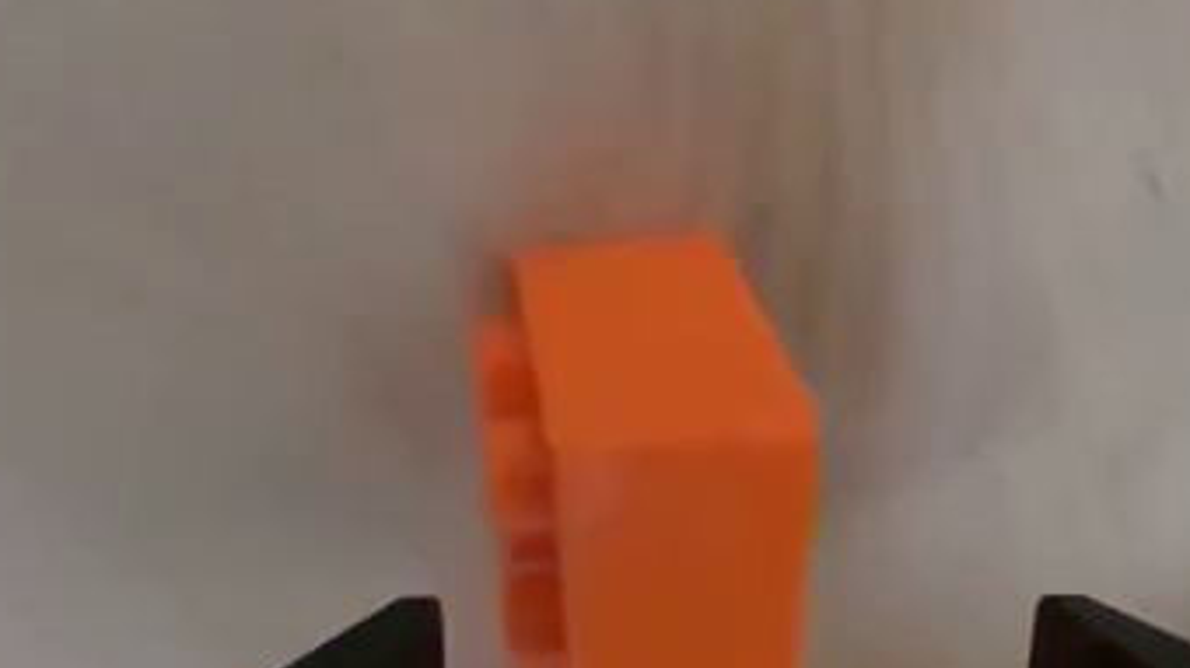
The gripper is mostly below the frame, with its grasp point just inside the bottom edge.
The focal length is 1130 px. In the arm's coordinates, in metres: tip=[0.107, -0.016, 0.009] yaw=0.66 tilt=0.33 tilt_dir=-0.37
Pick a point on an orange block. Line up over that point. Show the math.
Orange block: pixel (652, 568)
Spot straight below the gripper: (737, 640)
Gap right in the picture ≈ -0.011 m
Gap up in the picture ≈ 0.022 m
Picture right, in the arm's axes = (cos(yaw), sin(yaw)) = (cos(0.66), sin(0.66)) = (0.790, 0.613)
Picture up, in the arm's axes = (-sin(yaw), cos(yaw)) = (-0.613, 0.790)
Move = gap right × picture right + gap up × picture up = -0.011 × (0.790, 0.613) + 0.022 × (-0.613, 0.790) = (-0.022, 0.011) m
Goal = tip + move = (0.107, -0.016) + (-0.022, 0.011) = (0.085, -0.005) m
Length of the move = √((-0.022)² + 0.011²) = 0.025 m
Lined up to begin with (within 0.02 m)? 0.025 ≥ 0.02, so no
